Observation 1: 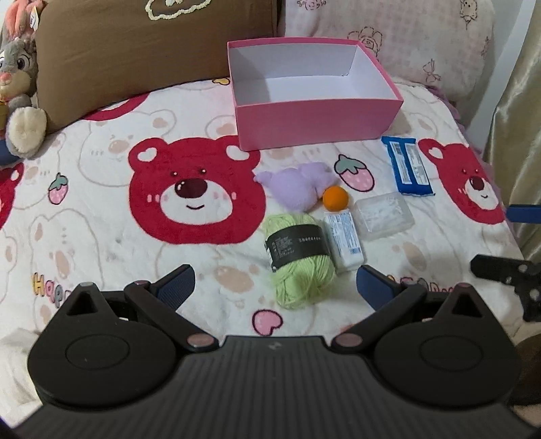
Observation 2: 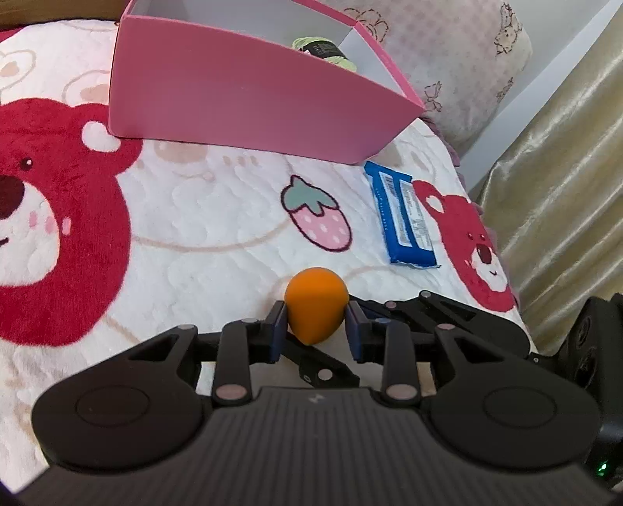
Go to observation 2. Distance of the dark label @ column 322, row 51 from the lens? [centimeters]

30.6

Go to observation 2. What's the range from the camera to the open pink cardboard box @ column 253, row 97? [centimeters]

20.6

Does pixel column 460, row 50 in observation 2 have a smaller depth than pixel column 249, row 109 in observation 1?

No

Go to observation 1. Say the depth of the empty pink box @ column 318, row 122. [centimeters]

39.5

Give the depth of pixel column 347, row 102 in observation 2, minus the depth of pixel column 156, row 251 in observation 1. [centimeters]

-10.6

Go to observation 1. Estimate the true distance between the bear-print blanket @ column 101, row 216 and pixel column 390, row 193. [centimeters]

49.0

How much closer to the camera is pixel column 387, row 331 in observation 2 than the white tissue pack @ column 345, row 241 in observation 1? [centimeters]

25.5

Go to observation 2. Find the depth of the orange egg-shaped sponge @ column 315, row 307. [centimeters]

15.2

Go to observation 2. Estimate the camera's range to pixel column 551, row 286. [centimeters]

61.1

